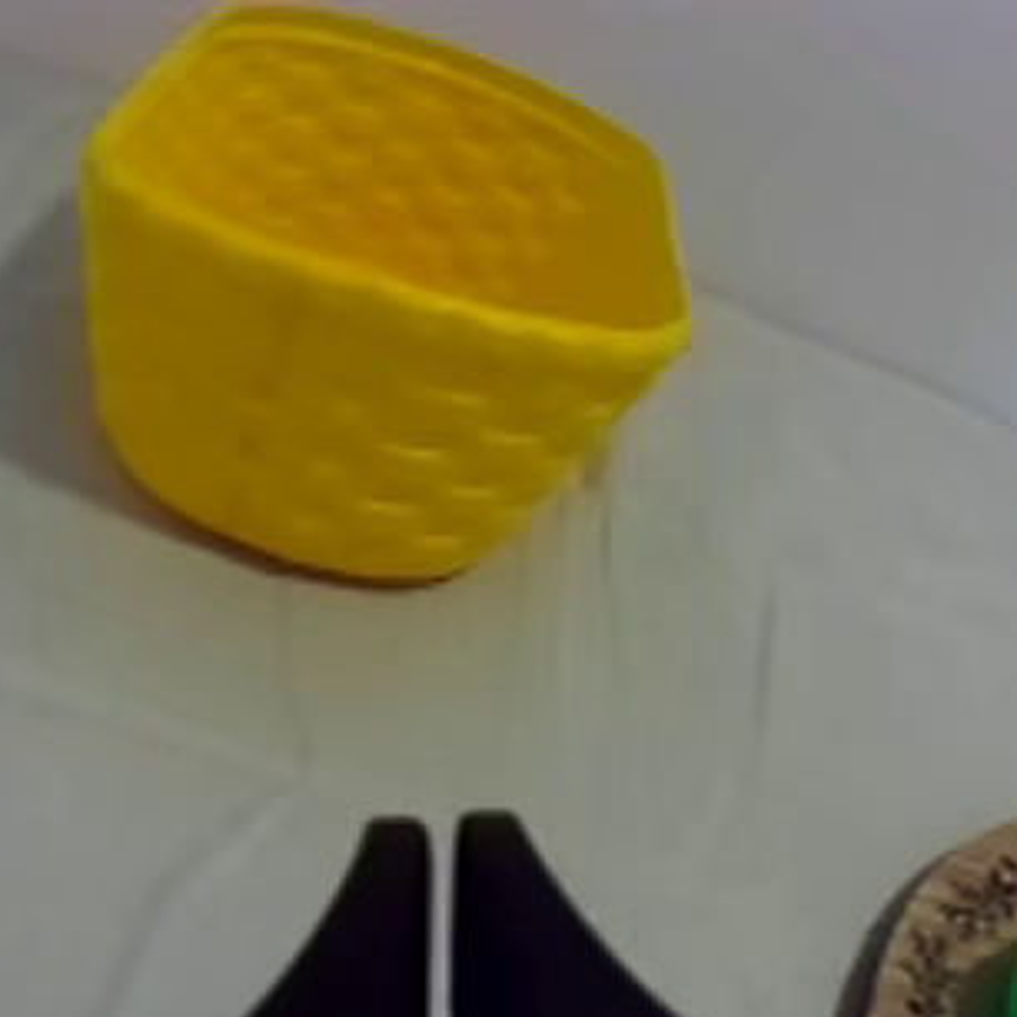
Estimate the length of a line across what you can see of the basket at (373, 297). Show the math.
Physical size: about 18.2 cm
Edges: (82, 160), (617, 428)
Size in pixels = sqrt((617 - 82)^2 + (428 - 160)^2) = 598 px
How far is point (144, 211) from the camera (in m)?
0.340
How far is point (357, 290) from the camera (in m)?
0.335
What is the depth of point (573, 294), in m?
0.504
